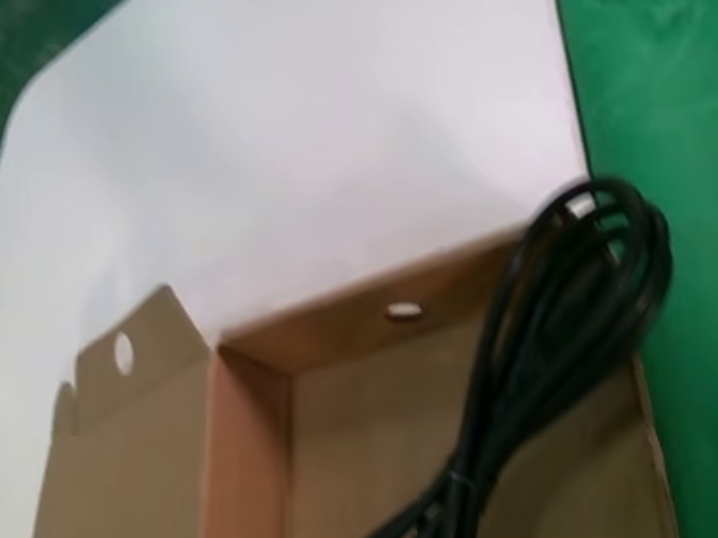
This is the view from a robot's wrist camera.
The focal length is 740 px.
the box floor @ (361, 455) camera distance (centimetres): 32.4
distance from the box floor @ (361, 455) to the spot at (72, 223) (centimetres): 33.7
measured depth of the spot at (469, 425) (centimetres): 25.0
